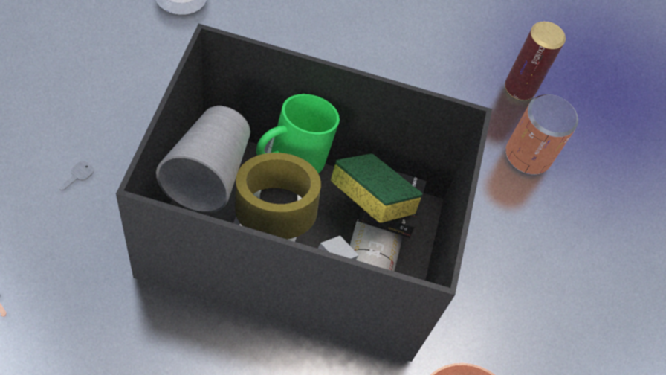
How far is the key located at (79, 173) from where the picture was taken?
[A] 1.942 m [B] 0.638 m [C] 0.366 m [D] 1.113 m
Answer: D
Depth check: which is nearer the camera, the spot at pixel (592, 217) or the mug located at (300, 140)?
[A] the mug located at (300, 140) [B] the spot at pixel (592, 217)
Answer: A
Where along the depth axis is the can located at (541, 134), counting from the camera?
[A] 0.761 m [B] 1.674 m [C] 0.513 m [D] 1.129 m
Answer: D
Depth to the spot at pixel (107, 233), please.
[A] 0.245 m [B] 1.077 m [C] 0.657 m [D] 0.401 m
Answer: B
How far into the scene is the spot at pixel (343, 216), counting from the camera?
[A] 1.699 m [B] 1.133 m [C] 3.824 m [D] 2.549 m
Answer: B
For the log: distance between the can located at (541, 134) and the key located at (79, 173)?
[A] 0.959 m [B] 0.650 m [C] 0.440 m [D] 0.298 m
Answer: B
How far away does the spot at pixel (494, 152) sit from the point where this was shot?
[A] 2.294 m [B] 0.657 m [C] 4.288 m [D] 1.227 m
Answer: D
